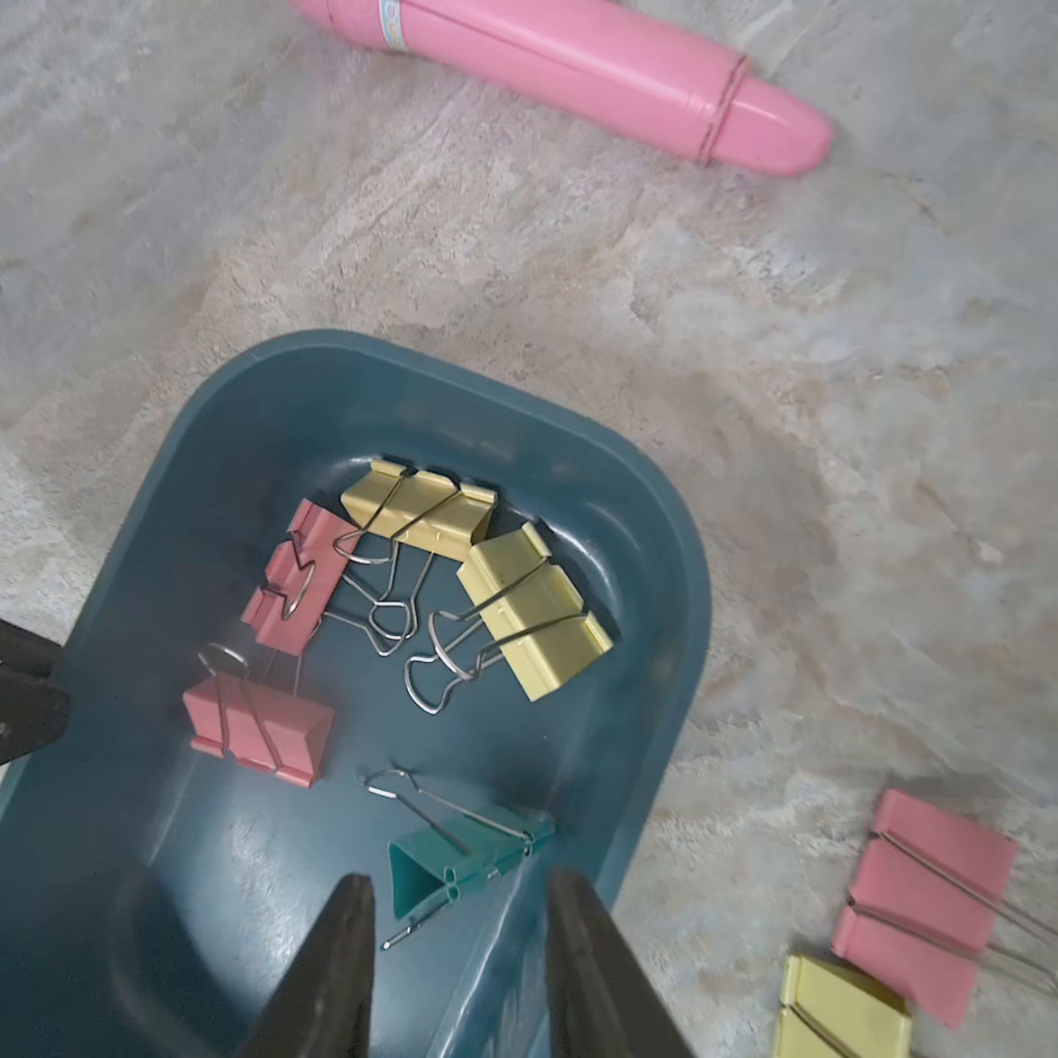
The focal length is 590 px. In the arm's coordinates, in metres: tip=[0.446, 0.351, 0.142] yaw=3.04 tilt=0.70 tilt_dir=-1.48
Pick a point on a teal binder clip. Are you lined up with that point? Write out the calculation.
Teal binder clip: at (458, 853)
Going straight down, the gripper lands at: (516, 795)
Gap right in the picture ≈ -0.014 m
Gap up in the picture ≈ -0.010 m
Picture right, in the arm's axes = (cos(yaw), sin(yaw)) = (cos(3.04), sin(3.04)) = (-0.995, 0.101)
Picture up, in the arm's axes = (-sin(yaw), cos(yaw)) = (-0.101, -0.995)
Move = gap right * picture right + gap up * picture up = -0.014 * (-0.995, 0.101) + (-0.010) * (-0.101, -0.995) = (0.015, 0.009) m
Target = tip + move = (0.446, 0.351) + (0.015, 0.009) = (0.461, 0.360) m
Length of the move = sqrt(0.015^2 + 0.009^2) = 0.017 m
Lined up (within 0.02 m)? 0.017 < 0.02, so yes
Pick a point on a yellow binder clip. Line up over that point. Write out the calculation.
Yellow binder clip: at (840, 1016)
Going straight down, the gripper lands at: (516, 795)
Gap right in the picture ≈ 0.093 m
Gap up in the picture ≈ -0.053 m
Picture right, in the arm's axes = (cos(yaw), sin(yaw)) = (cos(3.04), sin(3.04)) = (-0.995, 0.101)
Picture up, in the arm's axes = (-sin(yaw), cos(yaw)) = (-0.101, -0.995)
Move = gap right * picture right + gap up * picture up = 0.093 * (-0.995, 0.101) + (-0.053) * (-0.101, -0.995) = (-0.087, 0.062) m
Target = tip + move = (0.446, 0.351) + (-0.087, 0.062) = (0.359, 0.413) m
Length of the move = sqrt((-0.087)^2 + 0.062^2) = 0.107 m
Already lined up (within 0.02 m)? 0.107 >= 0.02, so no
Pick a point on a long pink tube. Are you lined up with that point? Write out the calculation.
Long pink tube: at (587, 56)
Going straight down, the gripper lands at: (516, 795)
Gap right in the picture ≈ 0.032 m
Gap up in the picture ≈ 0.244 m
Picture right, in the arm's axes = (cos(yaw), sin(yaw)) = (cos(3.04), sin(3.04)) = (-0.995, 0.101)
Picture up, in the arm's axes = (-sin(yaw), cos(yaw)) = (-0.101, -0.995)
Move = gap right * picture right + gap up * picture up = 0.032 * (-0.995, 0.101) + 0.244 * (-0.101, -0.995) = (-0.056, -0.240) m
Target = tip + move = (0.446, 0.351) + (-0.056, -0.240) = (0.390, 0.111) m
Length of the move = sqrt((-0.056)^2 + (-0.240)^2) = 0.246 m
Lined up (within 0.02 m)? 0.246 >= 0.02, so no
